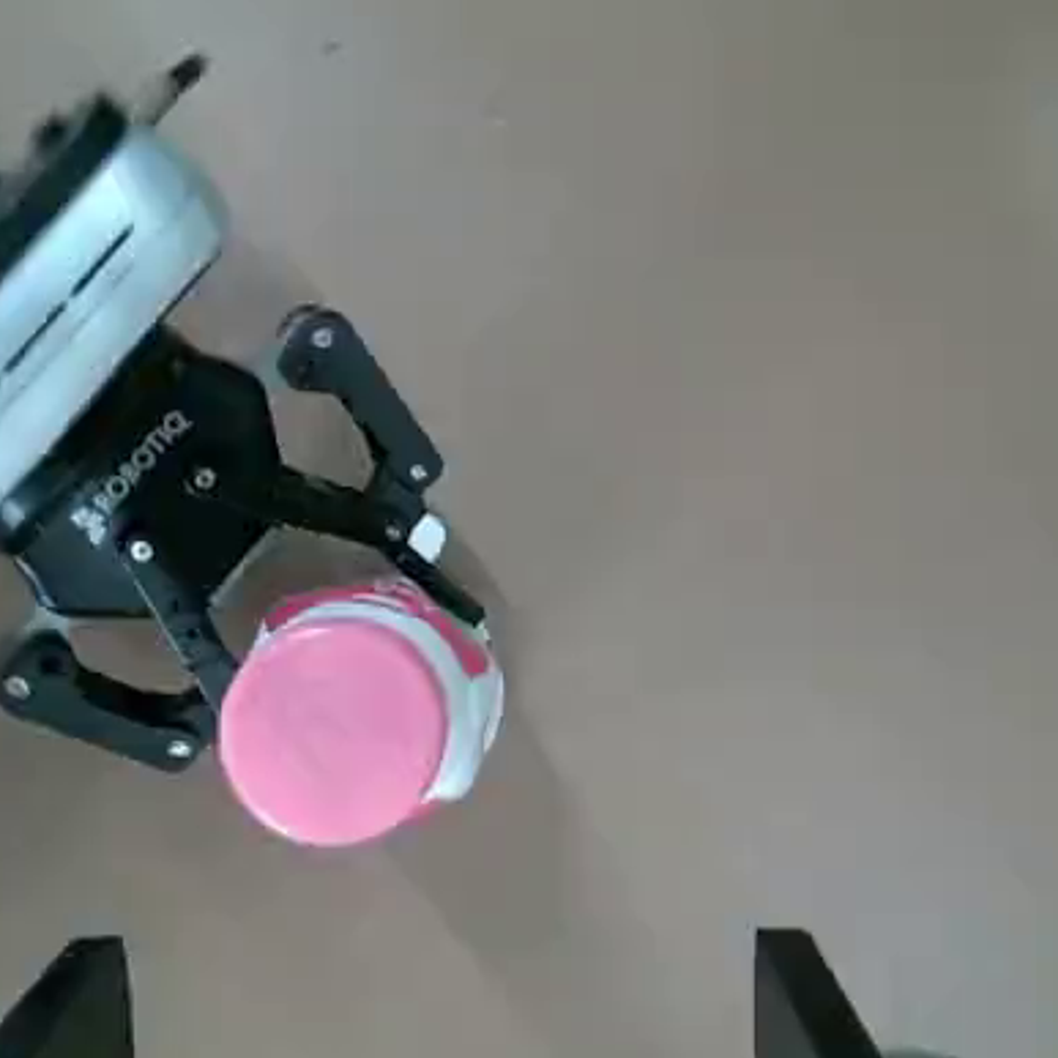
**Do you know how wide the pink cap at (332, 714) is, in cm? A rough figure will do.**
About 4 cm.

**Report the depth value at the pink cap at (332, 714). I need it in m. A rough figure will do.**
About 0.19 m.

